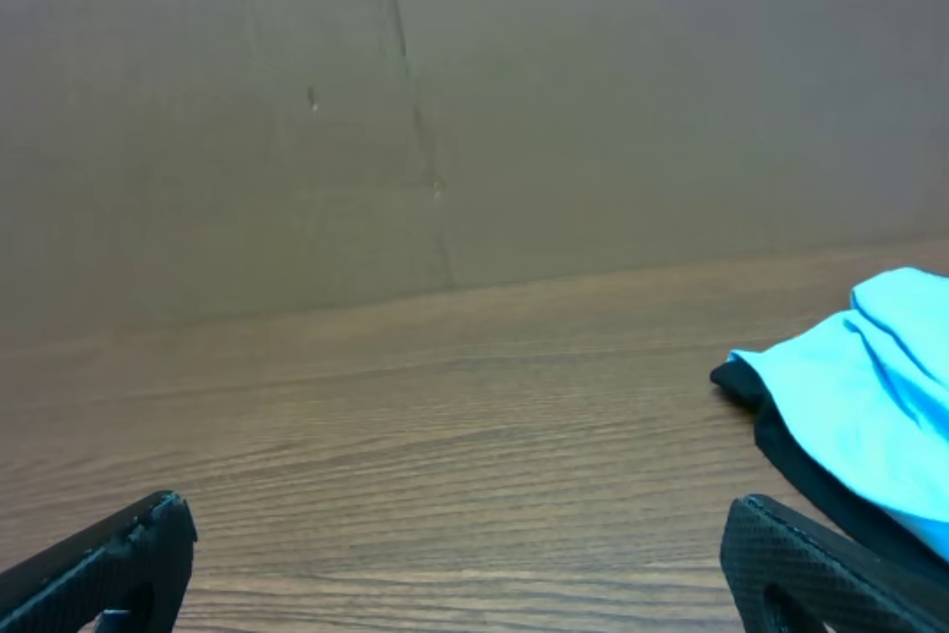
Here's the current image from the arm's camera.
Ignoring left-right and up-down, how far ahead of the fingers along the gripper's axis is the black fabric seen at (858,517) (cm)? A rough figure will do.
15 cm.

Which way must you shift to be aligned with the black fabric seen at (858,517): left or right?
right

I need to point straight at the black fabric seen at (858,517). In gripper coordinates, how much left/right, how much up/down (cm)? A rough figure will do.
Right: 20 cm / down: 14 cm.

